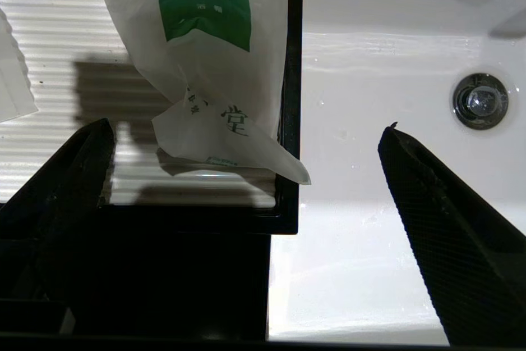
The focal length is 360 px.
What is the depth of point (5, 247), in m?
0.076
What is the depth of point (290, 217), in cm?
14.1
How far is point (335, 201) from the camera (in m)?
0.351
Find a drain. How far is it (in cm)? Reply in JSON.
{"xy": [480, 101], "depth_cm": 36.6}
